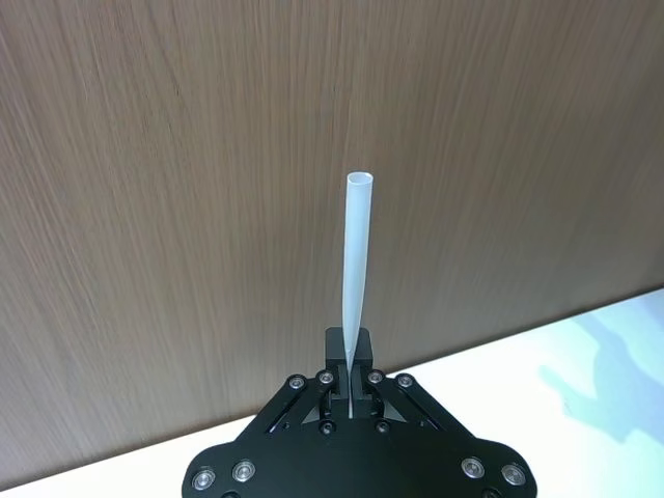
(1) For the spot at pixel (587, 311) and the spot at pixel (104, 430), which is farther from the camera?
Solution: The spot at pixel (587, 311)
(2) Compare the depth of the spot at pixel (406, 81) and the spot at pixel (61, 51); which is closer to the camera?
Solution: The spot at pixel (61, 51)
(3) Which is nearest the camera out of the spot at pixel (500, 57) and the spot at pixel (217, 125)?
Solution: The spot at pixel (217, 125)
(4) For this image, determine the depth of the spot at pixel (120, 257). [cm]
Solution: About 25.0 centimetres
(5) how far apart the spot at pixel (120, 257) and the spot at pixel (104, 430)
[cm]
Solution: About 17.5 centimetres
